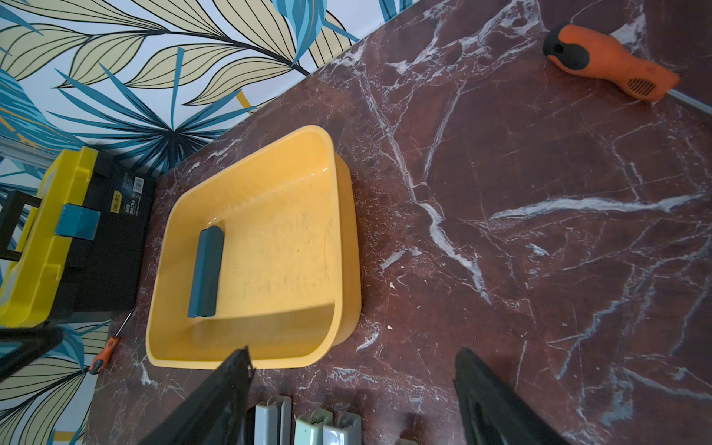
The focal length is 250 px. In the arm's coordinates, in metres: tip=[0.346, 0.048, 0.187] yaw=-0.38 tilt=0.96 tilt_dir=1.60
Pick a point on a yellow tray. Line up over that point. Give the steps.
Yellow tray: at (278, 201)
Where the gripper would land: (444, 342)
Error right in the image ≈ -0.232 m
Error up in the image ≈ 0.186 m
Image right, in the arm's axes = (cos(yaw), sin(yaw)) = (cos(-0.38), sin(-0.38)) = (0.929, -0.371)
Image up, in the arm's axes = (-sin(yaw), cos(yaw)) = (0.371, 0.929)
Move = error right × image right + error up × image up = -0.232 × (0.929, -0.371) + 0.186 × (0.371, 0.929) = (-0.147, 0.259) m
Goal = tip + move = (0.346, 0.048) + (-0.147, 0.259) = (0.199, 0.307) m
Distance to move = √((-0.147)² + 0.259²) = 0.298 m
Lined up before the move (within 0.02 m)? 0.298 ≥ 0.02, so no
